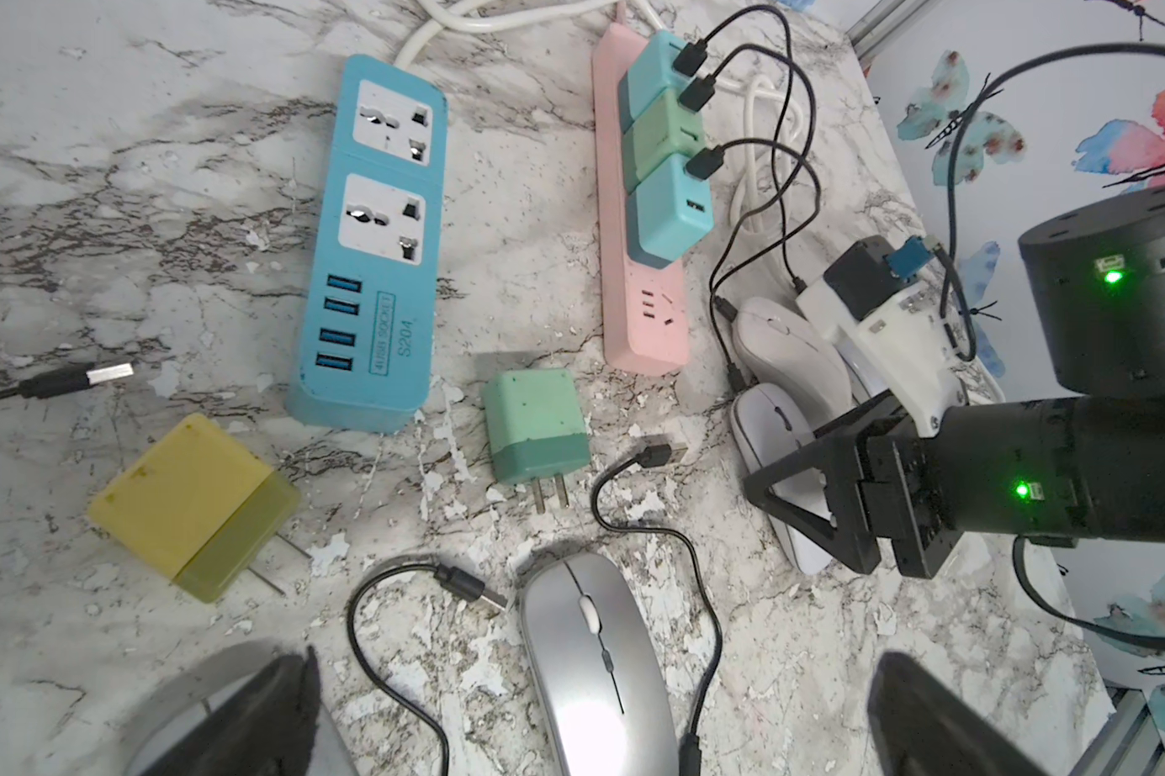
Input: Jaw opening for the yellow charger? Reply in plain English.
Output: Approximately 4.5cm.
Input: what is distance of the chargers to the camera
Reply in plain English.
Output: Depth: 29.4cm.
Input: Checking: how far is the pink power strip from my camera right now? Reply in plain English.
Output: It's 31.1cm away.
